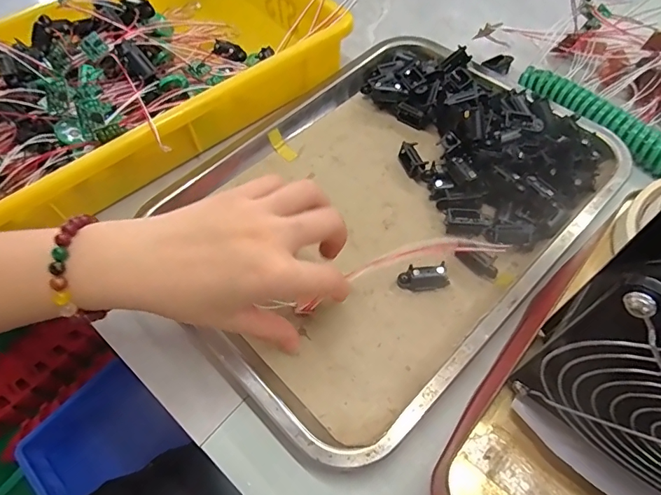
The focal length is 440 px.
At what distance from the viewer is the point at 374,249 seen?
346 millimetres

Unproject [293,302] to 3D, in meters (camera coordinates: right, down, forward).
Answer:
(-0.027, 0.040, 0.320)

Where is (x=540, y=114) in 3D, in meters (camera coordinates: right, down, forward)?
(0.180, -0.115, 0.380)

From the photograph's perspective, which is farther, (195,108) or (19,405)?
(19,405)

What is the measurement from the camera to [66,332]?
3.505ft

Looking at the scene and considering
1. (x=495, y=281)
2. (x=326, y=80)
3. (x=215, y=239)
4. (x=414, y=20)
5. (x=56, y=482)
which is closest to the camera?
(x=215, y=239)

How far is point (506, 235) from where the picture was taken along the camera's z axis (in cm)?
33.4

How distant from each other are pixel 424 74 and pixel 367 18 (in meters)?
0.157

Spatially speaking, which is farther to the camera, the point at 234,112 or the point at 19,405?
the point at 19,405

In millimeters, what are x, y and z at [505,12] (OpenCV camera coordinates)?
(201, -271, 509)

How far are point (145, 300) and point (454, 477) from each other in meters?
0.182

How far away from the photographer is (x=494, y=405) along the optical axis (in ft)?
0.739

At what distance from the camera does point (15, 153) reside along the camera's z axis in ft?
1.166

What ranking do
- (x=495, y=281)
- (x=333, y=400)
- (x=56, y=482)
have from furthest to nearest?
(x=56, y=482) → (x=495, y=281) → (x=333, y=400)

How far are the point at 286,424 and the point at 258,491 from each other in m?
0.045

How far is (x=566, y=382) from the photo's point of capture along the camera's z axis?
0.664 ft

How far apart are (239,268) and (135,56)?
0.243 metres

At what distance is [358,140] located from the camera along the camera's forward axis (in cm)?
40.7

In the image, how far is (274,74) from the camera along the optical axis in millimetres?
390

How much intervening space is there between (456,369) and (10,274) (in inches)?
10.25

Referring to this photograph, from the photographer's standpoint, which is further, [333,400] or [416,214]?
[416,214]

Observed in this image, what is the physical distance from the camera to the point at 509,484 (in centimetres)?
20.6

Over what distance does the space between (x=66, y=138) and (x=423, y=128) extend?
1.017 feet
